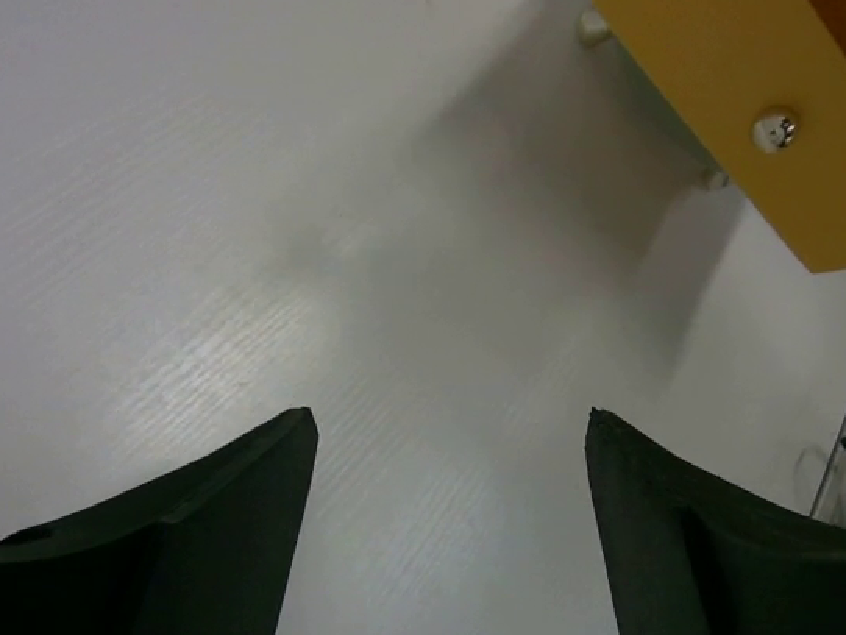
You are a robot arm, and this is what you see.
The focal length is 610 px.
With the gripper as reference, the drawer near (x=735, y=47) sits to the right.
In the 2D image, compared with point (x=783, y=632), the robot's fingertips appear higher.
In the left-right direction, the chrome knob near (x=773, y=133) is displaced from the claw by 15.9 centimeters right.
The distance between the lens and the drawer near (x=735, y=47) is 29.3 centimeters.
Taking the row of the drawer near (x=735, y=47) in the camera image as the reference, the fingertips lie below it.
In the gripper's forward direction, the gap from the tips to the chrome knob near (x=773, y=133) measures 19.6 centimeters.
